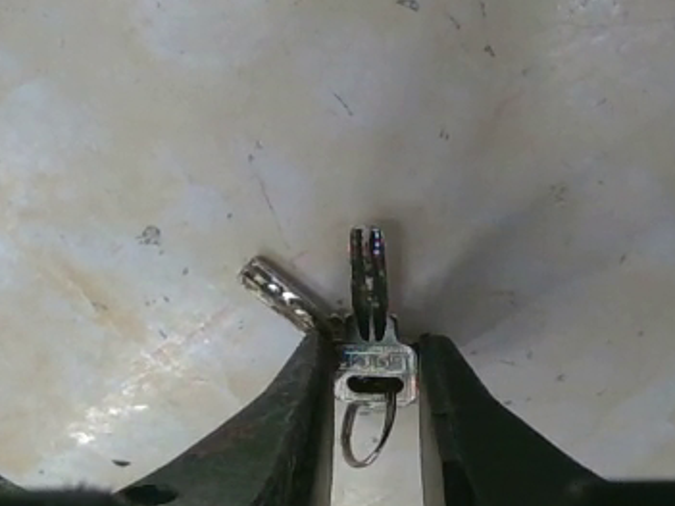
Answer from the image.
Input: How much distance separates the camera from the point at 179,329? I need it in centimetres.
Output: 15.7cm.
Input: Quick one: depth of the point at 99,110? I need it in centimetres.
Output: 13.1cm.
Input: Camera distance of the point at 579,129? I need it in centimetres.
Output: 12.3cm.
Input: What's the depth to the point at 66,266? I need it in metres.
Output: 0.151m.
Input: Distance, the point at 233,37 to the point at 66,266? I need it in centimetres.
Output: 6.0cm.
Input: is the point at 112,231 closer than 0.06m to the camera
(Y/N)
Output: N.
